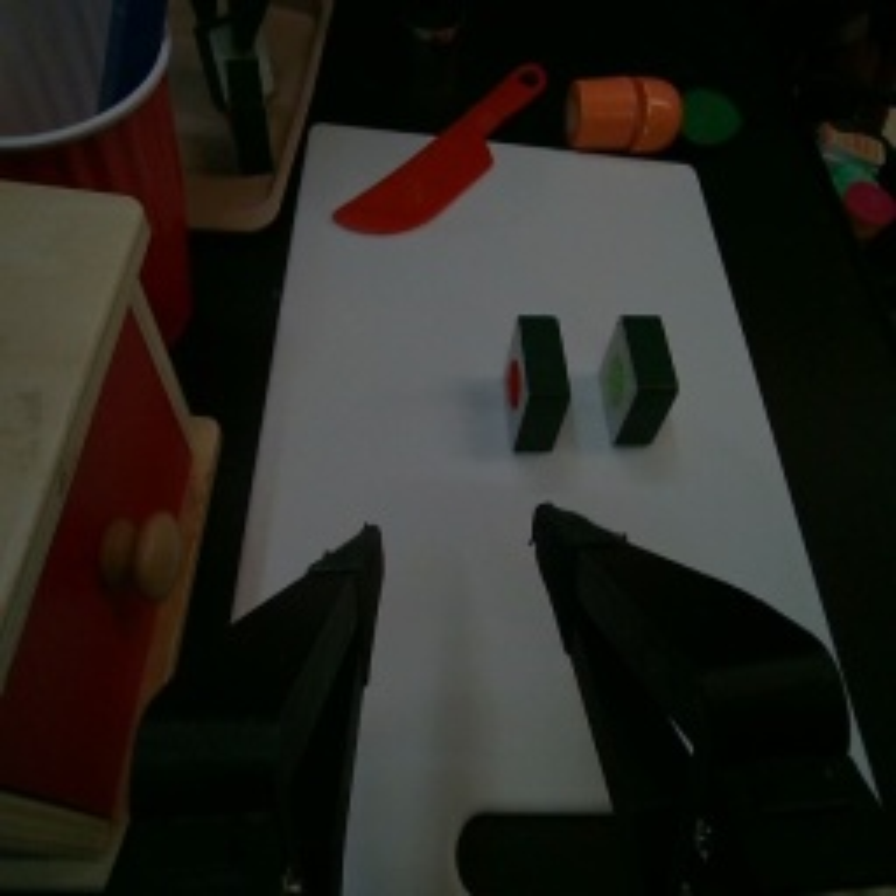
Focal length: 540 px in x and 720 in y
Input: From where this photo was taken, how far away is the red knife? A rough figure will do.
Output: roughly 13 inches
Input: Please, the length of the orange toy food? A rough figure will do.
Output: roughly 3 inches
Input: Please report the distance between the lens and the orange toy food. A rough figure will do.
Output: roughly 14 inches
